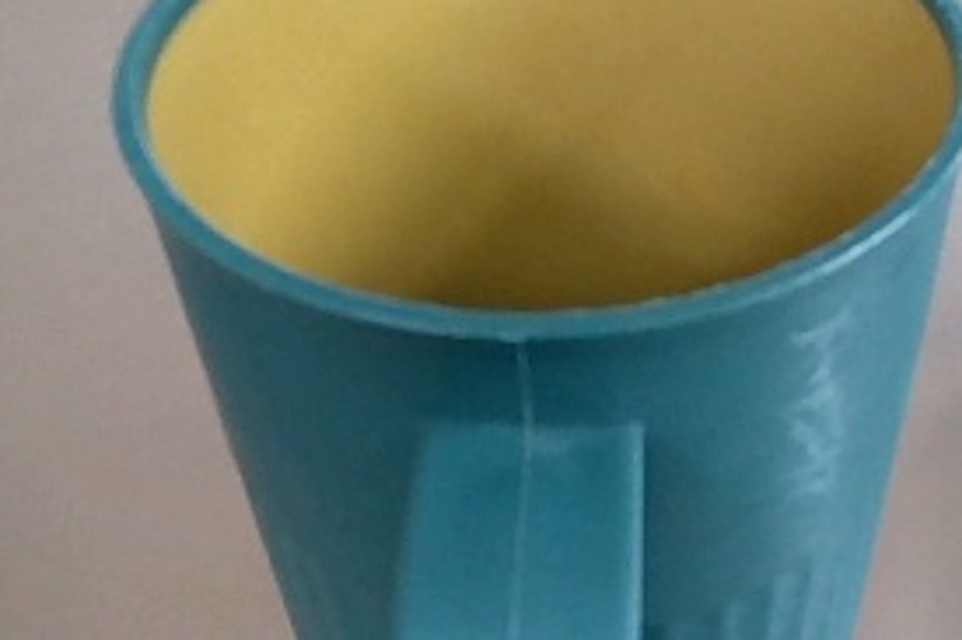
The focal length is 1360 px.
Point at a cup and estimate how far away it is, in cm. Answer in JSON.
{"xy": [543, 166], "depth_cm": 17.1}
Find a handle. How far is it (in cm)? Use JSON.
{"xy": [519, 554], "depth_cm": 10.1}
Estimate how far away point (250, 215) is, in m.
0.146
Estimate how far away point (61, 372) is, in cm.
44.5
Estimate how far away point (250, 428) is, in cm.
12.4
